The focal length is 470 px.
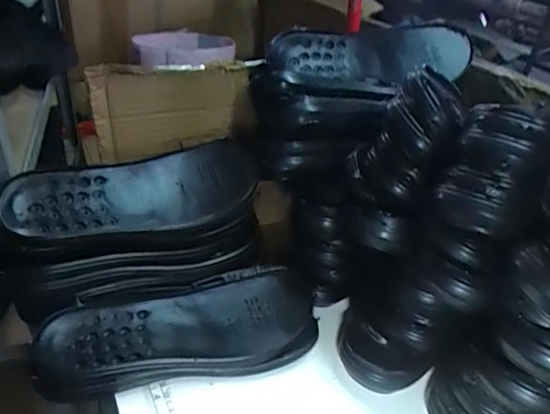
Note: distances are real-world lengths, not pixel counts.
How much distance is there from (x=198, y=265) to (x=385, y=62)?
36.4 centimetres

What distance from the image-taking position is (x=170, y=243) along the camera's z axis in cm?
53.2

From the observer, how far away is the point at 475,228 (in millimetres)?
366

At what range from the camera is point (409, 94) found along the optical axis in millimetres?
423

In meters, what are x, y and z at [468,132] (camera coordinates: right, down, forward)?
(0.157, -0.060, 0.382)

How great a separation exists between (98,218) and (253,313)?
20.0cm

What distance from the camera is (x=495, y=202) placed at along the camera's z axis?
0.354 metres

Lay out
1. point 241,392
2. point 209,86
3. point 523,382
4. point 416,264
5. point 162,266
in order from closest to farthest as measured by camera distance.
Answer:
point 523,382, point 416,264, point 241,392, point 162,266, point 209,86

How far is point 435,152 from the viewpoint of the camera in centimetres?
41.5

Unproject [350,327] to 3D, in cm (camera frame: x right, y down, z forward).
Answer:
(8.8, 13.9, 54.3)

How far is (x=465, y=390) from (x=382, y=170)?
0.697 feet

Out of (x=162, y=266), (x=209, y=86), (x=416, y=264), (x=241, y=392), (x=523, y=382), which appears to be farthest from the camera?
(x=209, y=86)

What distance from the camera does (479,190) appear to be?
1.186 ft

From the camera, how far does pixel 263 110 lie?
58.9 cm

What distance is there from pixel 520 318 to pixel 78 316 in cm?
40.7

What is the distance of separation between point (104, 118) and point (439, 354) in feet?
1.573

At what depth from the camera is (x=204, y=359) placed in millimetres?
460

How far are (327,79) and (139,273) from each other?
1.070 feet

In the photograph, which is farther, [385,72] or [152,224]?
[385,72]

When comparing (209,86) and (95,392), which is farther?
(209,86)

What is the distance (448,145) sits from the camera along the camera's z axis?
1.315ft

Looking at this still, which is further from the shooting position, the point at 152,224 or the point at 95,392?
the point at 152,224

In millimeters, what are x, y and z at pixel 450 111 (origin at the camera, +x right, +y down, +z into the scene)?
(151, -82, 406)
